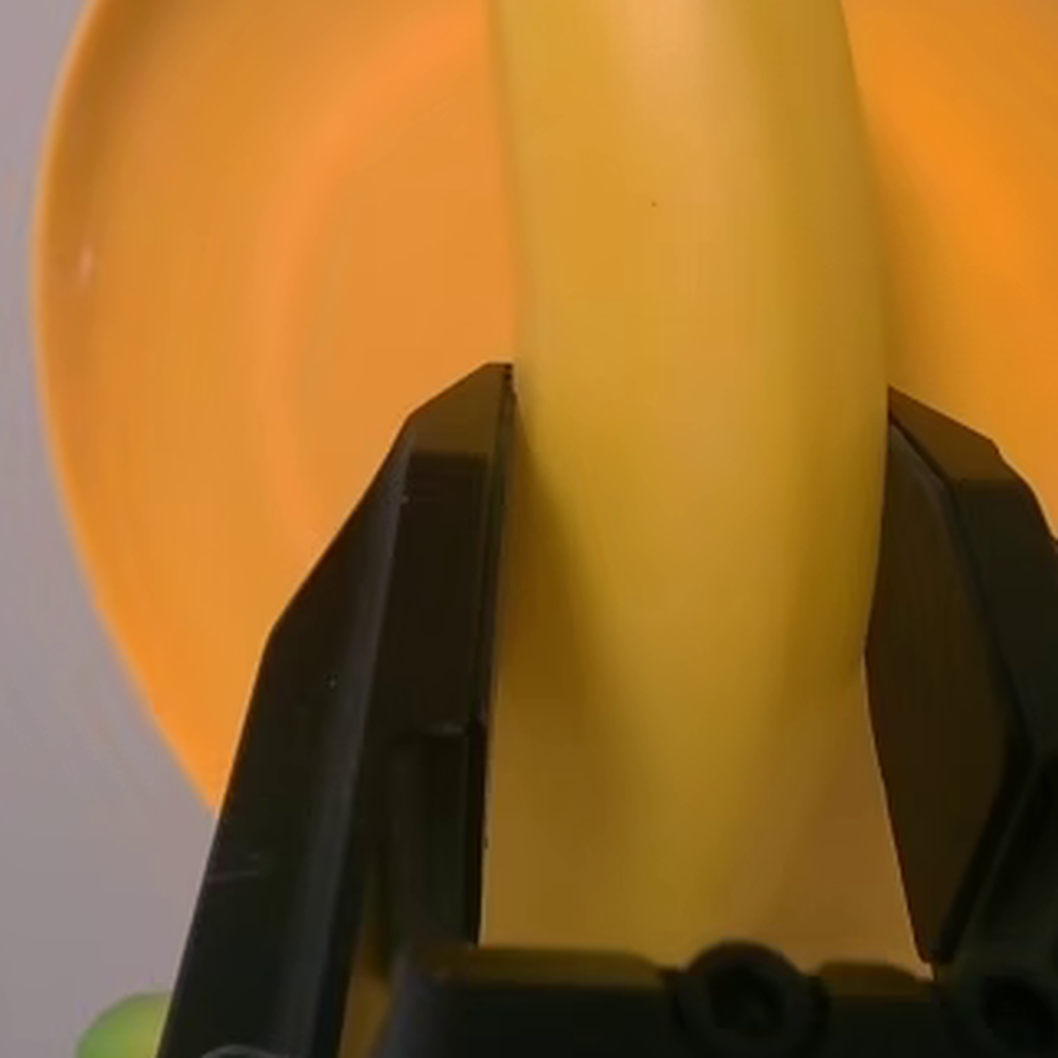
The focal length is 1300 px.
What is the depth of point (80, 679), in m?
0.261
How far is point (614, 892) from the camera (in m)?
0.119
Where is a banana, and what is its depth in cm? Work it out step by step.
Pixel: (699, 339)
Endpoints: (522, 295), (879, 297)
Size in the image = √((879 - 522)² + (297 - 295)²) = 357 px
Physical size ≈ 2.9 cm
Depth = focal length · physical size / size in the image = 1300 · 2.9 / 357 = 10.6 cm
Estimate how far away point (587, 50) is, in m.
0.098
